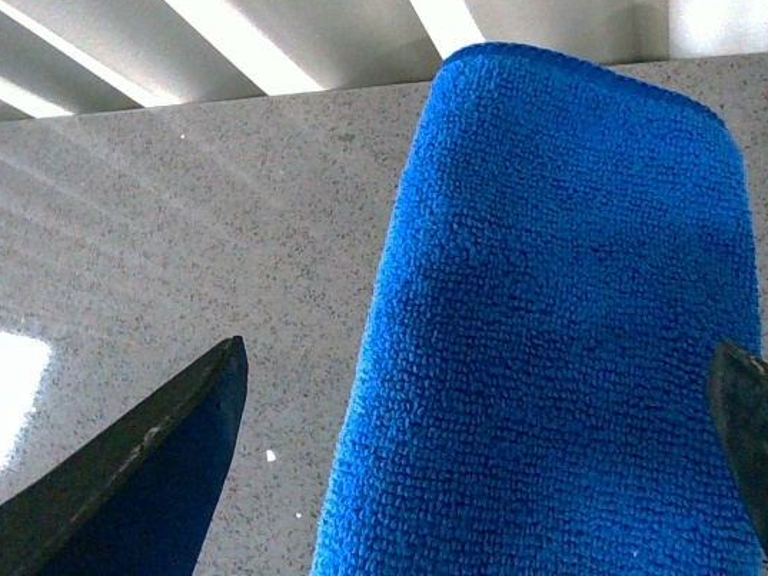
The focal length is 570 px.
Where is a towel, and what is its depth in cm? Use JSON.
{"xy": [567, 272], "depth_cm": 13.2}
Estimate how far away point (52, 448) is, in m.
0.378
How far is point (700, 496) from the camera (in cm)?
11.7
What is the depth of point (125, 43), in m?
0.425
